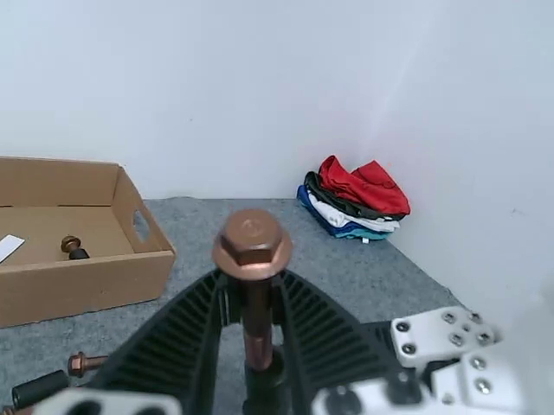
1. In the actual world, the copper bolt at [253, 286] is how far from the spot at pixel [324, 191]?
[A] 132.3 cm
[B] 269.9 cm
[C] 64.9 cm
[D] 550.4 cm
C
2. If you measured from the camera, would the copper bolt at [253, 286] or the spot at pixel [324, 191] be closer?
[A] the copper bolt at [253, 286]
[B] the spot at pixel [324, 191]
A
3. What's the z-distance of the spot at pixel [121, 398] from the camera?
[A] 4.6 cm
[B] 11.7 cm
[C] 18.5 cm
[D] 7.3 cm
D
